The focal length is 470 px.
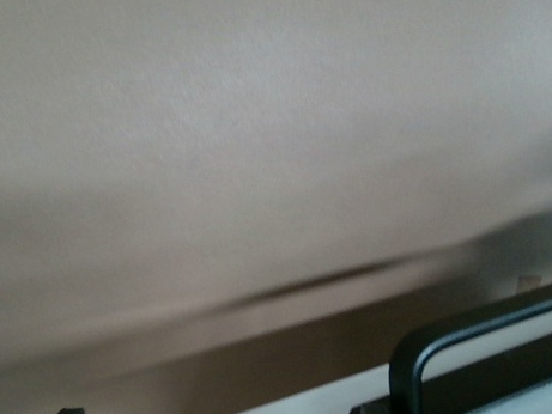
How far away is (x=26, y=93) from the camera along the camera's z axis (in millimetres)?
252

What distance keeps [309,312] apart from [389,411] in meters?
0.14

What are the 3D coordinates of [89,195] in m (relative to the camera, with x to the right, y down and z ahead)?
(-0.110, -0.007, 0.270)

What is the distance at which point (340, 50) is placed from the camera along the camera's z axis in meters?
0.32

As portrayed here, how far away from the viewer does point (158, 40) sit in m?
0.28

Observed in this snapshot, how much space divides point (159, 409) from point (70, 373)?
0.213 ft

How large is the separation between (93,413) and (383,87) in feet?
0.97

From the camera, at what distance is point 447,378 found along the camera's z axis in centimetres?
21.2

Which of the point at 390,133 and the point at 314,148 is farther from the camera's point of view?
the point at 390,133

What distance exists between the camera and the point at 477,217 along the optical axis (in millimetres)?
390

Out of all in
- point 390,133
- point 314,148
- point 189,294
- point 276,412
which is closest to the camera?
point 276,412

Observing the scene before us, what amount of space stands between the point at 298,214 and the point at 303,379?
0.414ft

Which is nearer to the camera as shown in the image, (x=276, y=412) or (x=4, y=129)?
(x=276, y=412)

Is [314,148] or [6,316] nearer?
[6,316]

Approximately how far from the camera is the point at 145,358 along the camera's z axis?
0.29 m

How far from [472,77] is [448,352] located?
0.23 metres

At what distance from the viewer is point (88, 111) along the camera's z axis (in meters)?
0.27

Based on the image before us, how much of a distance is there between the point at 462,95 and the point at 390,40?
3.02 inches

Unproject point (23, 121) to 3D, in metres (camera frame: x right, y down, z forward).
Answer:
(-0.140, -0.047, 0.253)

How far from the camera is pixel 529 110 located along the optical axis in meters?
0.40

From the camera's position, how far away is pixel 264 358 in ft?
1.07

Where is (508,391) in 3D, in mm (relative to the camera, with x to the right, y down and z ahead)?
(105, 84, 208)

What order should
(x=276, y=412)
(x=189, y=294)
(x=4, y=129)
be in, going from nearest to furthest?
(x=276, y=412) → (x=4, y=129) → (x=189, y=294)
